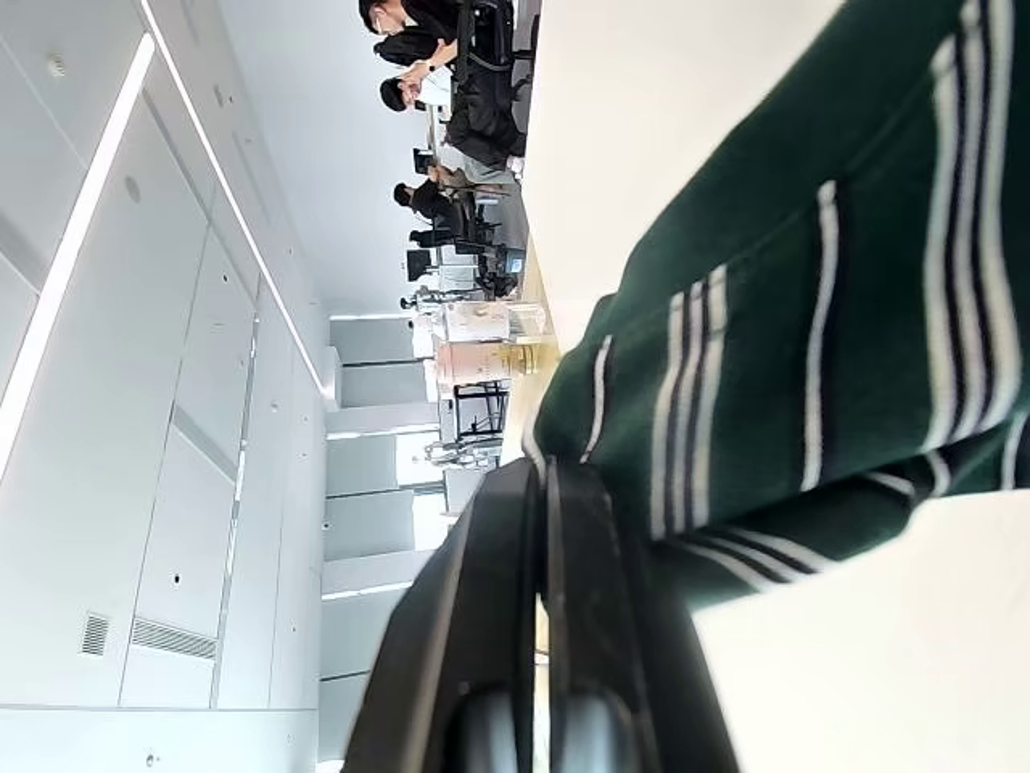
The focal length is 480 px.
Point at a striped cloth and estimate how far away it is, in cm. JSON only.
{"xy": [799, 369], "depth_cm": 8.3}
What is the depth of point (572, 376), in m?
0.107
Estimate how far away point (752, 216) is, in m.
0.088
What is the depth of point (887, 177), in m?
0.076
